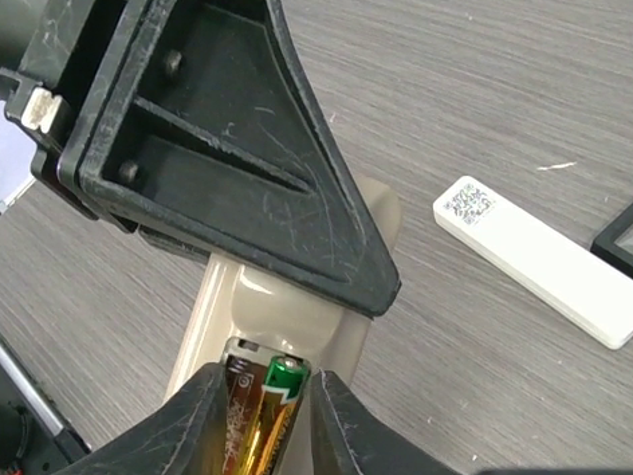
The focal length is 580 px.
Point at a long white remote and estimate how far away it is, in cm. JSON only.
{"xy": [573, 281], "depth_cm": 34.7}
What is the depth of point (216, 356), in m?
0.159
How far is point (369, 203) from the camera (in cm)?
15.9
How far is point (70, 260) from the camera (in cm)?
53.4
